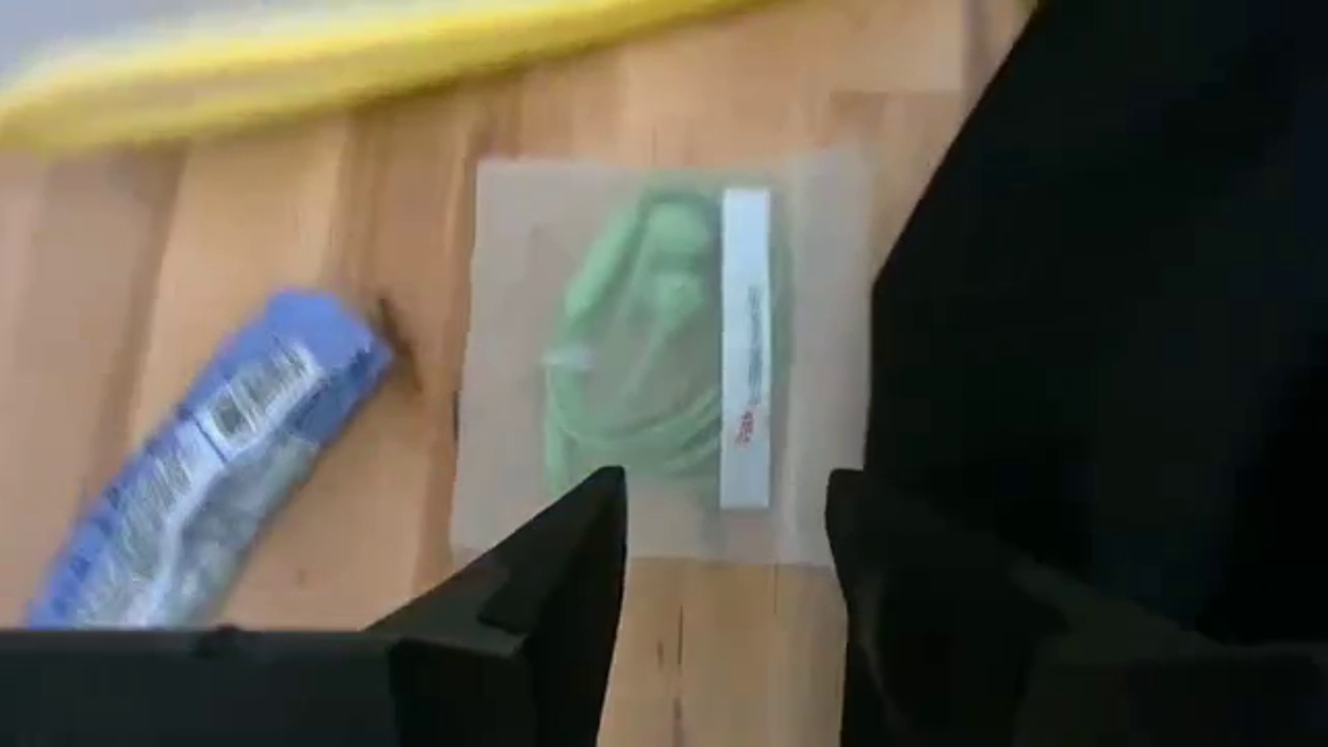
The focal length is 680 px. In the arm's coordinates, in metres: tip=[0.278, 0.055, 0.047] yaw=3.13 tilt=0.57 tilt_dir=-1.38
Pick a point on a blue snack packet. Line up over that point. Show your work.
Blue snack packet: at (169, 530)
Where the gripper would land: (740, 496)
Gap right in the image ~ -0.131 m
Gap up in the image ~ -0.009 m
Image right, in the arm's axes = (cos(yaw), sin(yaw)) = (cos(3.13), sin(3.13)) = (-1.000, 0.012)
Image up, in the arm's axes = (-sin(yaw), cos(yaw)) = (-0.012, -1.000)
Move = gap right * image right + gap up * image up = -0.131 * (-1.000, 0.012) + (-0.009) * (-0.012, -1.000) = (0.131, 0.007) m
Goal = tip + move = (0.278, 0.055) + (0.131, 0.007) = (0.409, 0.062) m
Length of the move = sqrt(0.131**2 + 0.007**2) = 0.131 m
Lined up already (within 0.02 m)? 0.131 >= 0.02, so no
